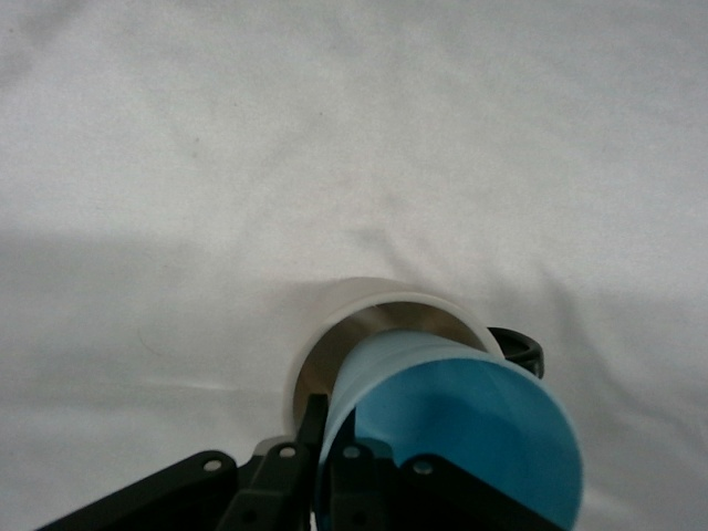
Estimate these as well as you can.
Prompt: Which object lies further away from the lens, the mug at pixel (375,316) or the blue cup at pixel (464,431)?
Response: the mug

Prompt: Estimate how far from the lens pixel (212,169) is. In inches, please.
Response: approximately 9.2 inches

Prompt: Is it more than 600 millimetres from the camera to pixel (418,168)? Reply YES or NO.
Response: NO

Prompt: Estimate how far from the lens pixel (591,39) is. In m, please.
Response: approximately 0.251 metres

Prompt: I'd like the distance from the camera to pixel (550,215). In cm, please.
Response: approximately 25.8 centimetres

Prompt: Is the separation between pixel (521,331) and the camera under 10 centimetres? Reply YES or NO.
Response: NO

